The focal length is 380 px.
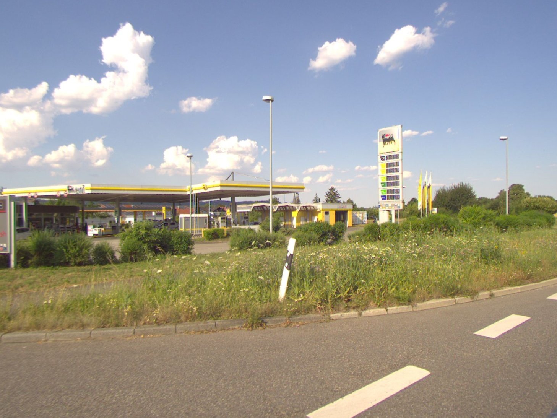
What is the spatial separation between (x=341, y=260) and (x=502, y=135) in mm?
31980

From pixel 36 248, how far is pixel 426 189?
61.1 metres

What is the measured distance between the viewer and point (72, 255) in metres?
11.2

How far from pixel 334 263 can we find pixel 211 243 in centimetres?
3011

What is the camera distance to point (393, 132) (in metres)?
23.2

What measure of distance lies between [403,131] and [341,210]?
49.1 m

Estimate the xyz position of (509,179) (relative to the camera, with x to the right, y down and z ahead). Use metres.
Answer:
(19.30, -2.38, 32.20)

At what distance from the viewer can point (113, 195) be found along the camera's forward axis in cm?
4678

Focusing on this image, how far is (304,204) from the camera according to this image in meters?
66.3

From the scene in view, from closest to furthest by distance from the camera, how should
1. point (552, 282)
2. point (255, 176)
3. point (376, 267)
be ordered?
point (376, 267) → point (552, 282) → point (255, 176)

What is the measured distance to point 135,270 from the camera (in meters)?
9.48

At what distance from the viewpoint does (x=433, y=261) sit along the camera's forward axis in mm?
7808

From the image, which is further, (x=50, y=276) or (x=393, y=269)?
(x=50, y=276)

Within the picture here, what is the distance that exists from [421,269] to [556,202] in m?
56.4

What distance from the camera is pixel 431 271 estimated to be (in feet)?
25.5

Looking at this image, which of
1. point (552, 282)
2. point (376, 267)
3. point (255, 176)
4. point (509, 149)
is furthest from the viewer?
point (255, 176)

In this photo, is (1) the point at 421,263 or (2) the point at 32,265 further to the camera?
(2) the point at 32,265

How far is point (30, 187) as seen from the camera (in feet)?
145

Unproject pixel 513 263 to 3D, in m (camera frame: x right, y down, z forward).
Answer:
(5.36, 1.20, 8.78)

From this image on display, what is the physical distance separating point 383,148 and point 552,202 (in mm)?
41458

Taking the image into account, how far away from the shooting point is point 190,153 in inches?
1464

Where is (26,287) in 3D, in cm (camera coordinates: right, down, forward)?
(-507, 152, 753)
